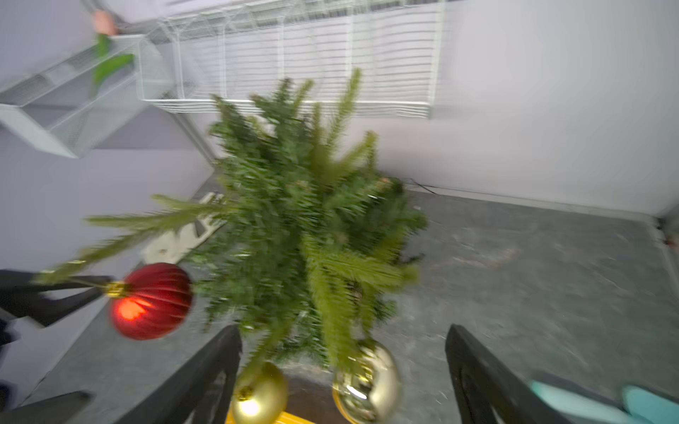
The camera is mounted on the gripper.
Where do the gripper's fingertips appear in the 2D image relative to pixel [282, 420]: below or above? above
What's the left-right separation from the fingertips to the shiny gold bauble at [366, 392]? right by 0.7 inches
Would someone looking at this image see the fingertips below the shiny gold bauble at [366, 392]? no
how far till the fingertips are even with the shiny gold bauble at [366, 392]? 1.7 inches
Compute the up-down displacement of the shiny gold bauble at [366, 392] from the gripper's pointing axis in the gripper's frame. down by 4.6 inches
